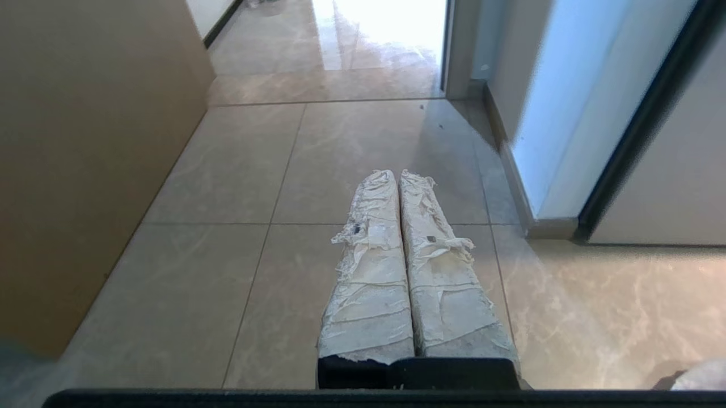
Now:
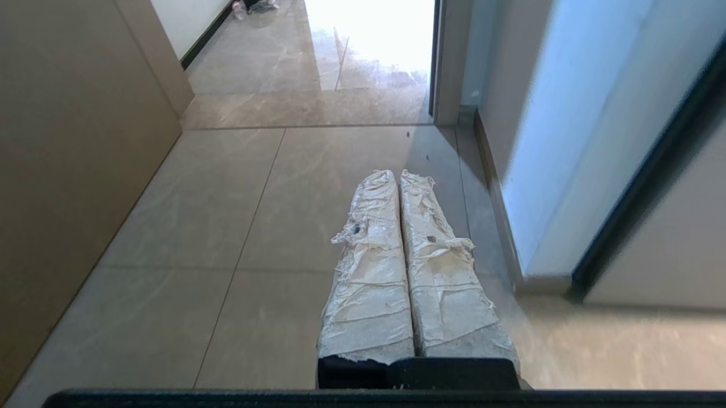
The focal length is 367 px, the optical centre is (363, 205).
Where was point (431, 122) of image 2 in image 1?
[443, 96]
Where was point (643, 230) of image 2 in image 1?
[641, 164]
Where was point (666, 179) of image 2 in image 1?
[660, 113]
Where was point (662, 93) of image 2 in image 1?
[656, 35]
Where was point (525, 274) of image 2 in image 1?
[536, 217]
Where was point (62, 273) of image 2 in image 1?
[114, 226]
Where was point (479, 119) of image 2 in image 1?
[488, 91]
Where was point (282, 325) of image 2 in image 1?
[318, 268]
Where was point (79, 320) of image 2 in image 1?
[130, 268]
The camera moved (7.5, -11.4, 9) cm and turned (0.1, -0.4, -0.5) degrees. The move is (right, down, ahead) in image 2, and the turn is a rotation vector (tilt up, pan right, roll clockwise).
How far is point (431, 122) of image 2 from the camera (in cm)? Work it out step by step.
In image 1: (443, 96)
Lens distortion: small
Without the rotation = (443, 96) rotated by (-0.1, 0.4, 0.5) degrees = (447, 97)
Disparity in y = 97 − 122 = -25 px
Pixels from centre = 97 − 205 = -108 px
Depth = (focal length × move down − pixels from centre × move ahead) / disparity = (367 × (-11.4) − (-108) × 9) / (-25) = (-4183.8 − (-972)) / (-25) = -3211.8 / (-25) = 128.5 cm
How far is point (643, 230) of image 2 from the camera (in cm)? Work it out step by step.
In image 1: (641, 164)
Lens distortion: small
Without the rotation = (641, 164) rotated by (-0.1, 0.4, 0.5) degrees = (645, 167)
Disparity in y = 167 − 230 = -63 px
Pixels from centre = 167 − 205 = -38 px
Depth = (focal length × move down − pixels from centre × move ahead) / disparity = (367 × (-11.4) − (-38) × 9) / (-63) = (-4183.8 − (-342)) / (-63) = -3841.8 / (-63) = 61.0 cm
